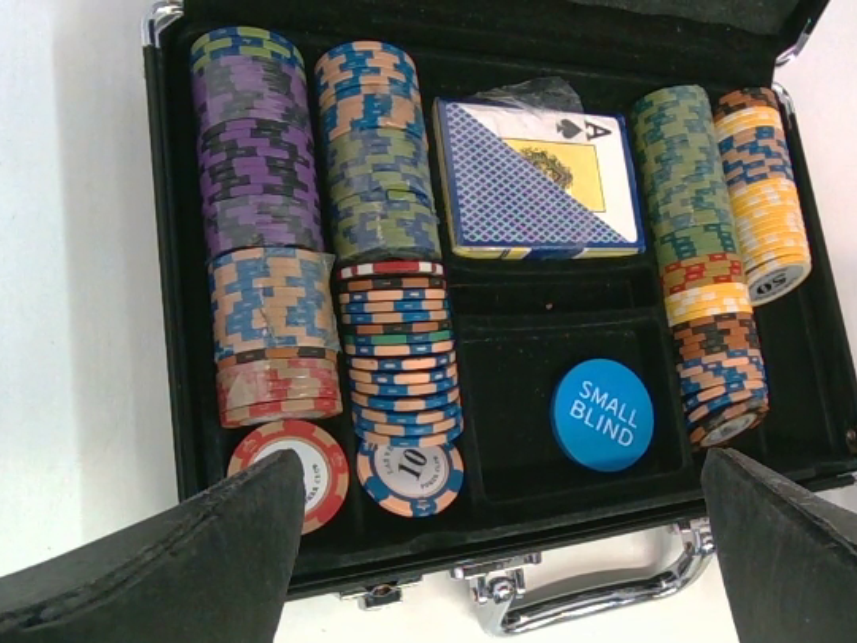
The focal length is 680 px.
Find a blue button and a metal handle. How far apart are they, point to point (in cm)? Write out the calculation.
Blue button: at (603, 404), depth ≈ 29.8 cm
Metal handle: at (510, 618), depth ≈ 27.1 cm
Offset across the image ≈ 9.4 cm
Depth offset = 29.8 - 27.1 = 2.7 cm
Total distance = √(offset across the image² + depth offset²) = √(9.4² + 2.7²) = 9.8 cm
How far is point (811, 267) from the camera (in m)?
0.340
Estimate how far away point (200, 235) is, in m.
0.231
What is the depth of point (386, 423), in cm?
23.4
